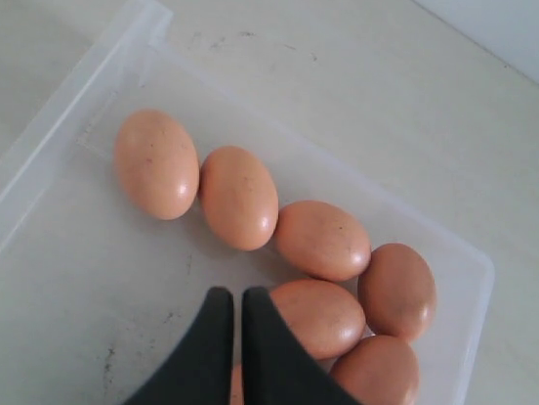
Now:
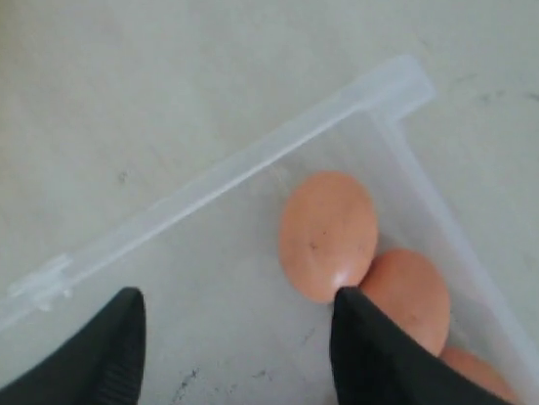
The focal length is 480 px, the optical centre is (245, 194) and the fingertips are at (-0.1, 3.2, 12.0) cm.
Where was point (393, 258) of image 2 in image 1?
[212, 155]
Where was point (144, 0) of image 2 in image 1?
out of view
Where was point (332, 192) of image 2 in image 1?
[142, 119]
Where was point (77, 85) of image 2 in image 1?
out of view
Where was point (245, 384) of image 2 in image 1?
[161, 333]
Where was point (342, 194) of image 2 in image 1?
[150, 116]
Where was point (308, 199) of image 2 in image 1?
[127, 131]
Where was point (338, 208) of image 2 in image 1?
[153, 126]
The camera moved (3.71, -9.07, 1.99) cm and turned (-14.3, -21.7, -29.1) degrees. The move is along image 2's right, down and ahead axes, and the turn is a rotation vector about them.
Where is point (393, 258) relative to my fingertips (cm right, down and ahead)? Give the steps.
In image 1: (212, 155)
Lens distortion: small
Without the rotation = (212, 155) rotated by (14.3, 21.7, 29.1) degrees = (454, 64)
Parallax in y = 64 - 258 = -194 px
Pixels from centre = 64 - 194 = -130 px
Depth = (focal length * move down - pixels from centre * move ahead) / parallax = (480 * (-9.07) - (-130) * 1.99) / (-194) = (-4353.6 - (-258.7)) / (-194) = -4094.9 / (-194) = 21.1 cm
Right of the camera = (x - centre x) * depth / focal length = (393 - 245) * 21.1 / 480 = 6.5 cm
Down from the camera = (y - centre y) * depth / focal length = (258 - 194) * 21.1 / 480 = 2.8 cm
Offset = (right, down, depth) - fingertips = (6.5, 2.8, 21.1) - (-0.1, 3.2, 12.0) = (6.6, -0.4, 9.1) cm
Between the fingers? no
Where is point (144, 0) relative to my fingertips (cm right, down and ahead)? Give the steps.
In image 1: out of view, so can't triangulate
Depth by eye ~ 24.2 cm
Right of the camera = (x - centre x) * depth / focal length = (144 - 245) * 24.2 / 480 = -5.1 cm
Down from the camera = (y - centre y) * depth / focal length = (0 - 194) * 24.2 / 480 = -9.8 cm
Offset = (right, down, depth) - fingertips = (-5.1, -9.8, 24.2) - (-0.1, 3.2, 12.0) = (-5.0, -13.0, 12.2) cm
Between the fingers? no
